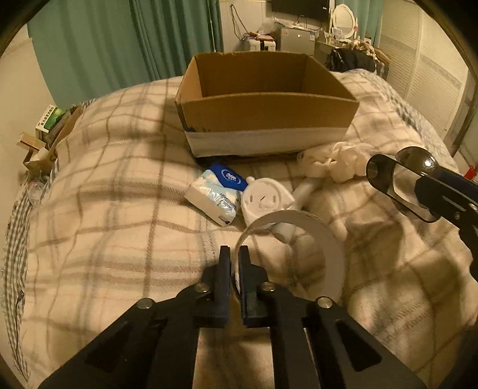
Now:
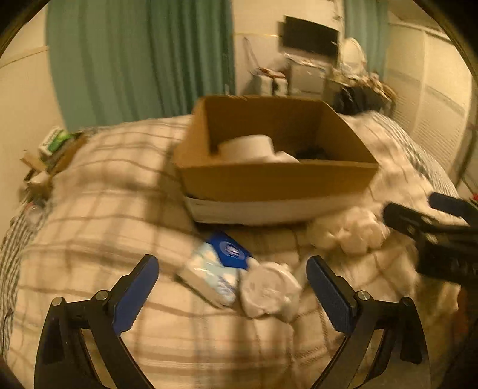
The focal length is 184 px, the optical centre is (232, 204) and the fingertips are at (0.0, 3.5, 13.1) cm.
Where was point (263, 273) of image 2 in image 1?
[261, 186]
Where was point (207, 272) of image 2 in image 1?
[210, 190]
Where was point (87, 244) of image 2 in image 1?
[97, 183]
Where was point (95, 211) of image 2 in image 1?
[102, 160]
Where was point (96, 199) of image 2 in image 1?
[102, 151]
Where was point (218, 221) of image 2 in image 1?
[216, 154]
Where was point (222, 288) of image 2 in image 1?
[224, 203]
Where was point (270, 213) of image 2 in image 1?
[263, 142]
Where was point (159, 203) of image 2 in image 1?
[161, 145]
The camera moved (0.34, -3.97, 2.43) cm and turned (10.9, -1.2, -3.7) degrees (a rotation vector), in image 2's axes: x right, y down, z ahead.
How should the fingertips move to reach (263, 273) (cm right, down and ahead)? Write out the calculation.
Match in image 1: (261, 186)
Lens distortion: too large to triangulate
Depth by eye ~ 14.6 cm
Right of the camera ~ 2.7 cm
Down from the camera ~ 5.8 cm
Offset = (right, down, depth) - fingertips = (2.7, 5.8, 14.6) - (0.0, 3.5, 13.1) = (2.7, 2.3, 1.5) cm
If I closed now, would that point be between the fingertips? no
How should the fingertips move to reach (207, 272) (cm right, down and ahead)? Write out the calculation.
Match in image 1: (210, 190)
Lens distortion: too large to triangulate
Depth by eye ~ 15.0 cm
Right of the camera ~ -2.1 cm
Down from the camera ~ 5.8 cm
Offset = (right, down, depth) - fingertips = (-2.1, 5.8, 15.0) - (0.0, 3.5, 13.1) = (-2.1, 2.3, 1.9) cm
If I closed now, would that point be between the fingertips? no
